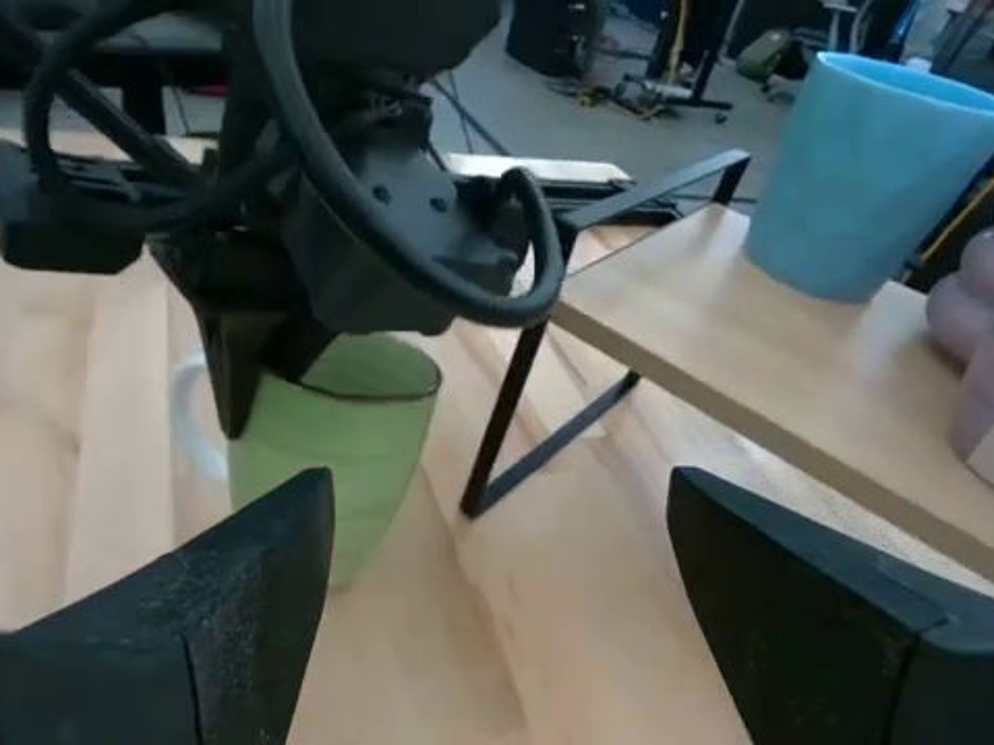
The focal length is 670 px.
<question>How wide must the gripper open to fit around the blue mug at 895,133? Tell me briefly.</question>
<answer>3.0 in wide.</answer>
<question>Actual length of the blue mug at 895,133, please. Tell me briefly.</question>
<answer>Around 4.6 in long.</answer>
<question>Tell me the distance between the camera and the blue mug at 895,133. Tell me briefly.</question>
<answer>It's about 11.2 in away.</answer>
<question>i need the depth for the white handle at 210,456
Tell me briefly.</question>
<answer>Around 14.7 in.</answer>
